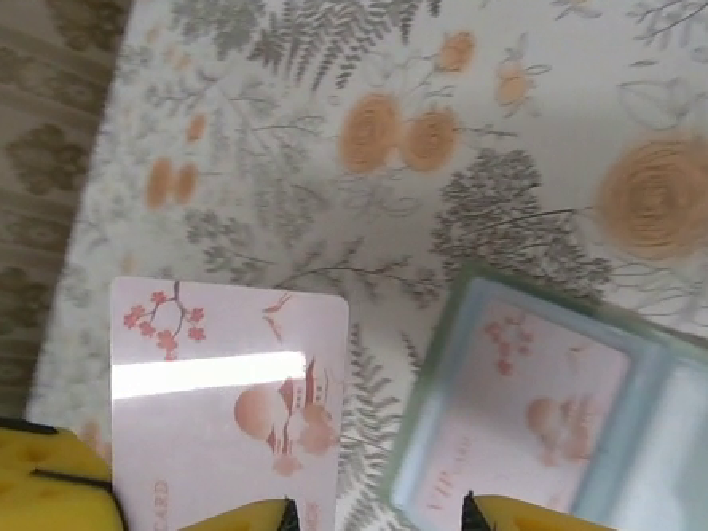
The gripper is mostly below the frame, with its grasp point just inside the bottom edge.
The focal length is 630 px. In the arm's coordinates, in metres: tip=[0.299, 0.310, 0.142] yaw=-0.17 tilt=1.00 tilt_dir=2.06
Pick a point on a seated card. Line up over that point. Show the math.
Seated card: pixel (522, 409)
Where the gripper would land: (680, 493)
Error right in the picture ≈ -0.050 m
Error up in the picture ≈ 0.028 m
Picture right, in the arm's axes = (cos(yaw), sin(yaw)) = (cos(-0.17), sin(-0.17)) = (0.986, -0.169)
Picture up, in the arm's axes = (-sin(yaw), cos(yaw)) = (0.169, 0.986)
Move = error right · picture right + error up · picture up = -0.050 · (0.986, -0.169) + 0.028 · (0.169, 0.986) = (-0.045, 0.036) m
Target = tip + move = (0.299, 0.310) + (-0.045, 0.036) = (0.254, 0.346) m
Length of the move = √((-0.045)² + 0.036²) = 0.058 m
Lined up already (within 0.02 m)? 0.058 ≥ 0.02, so no
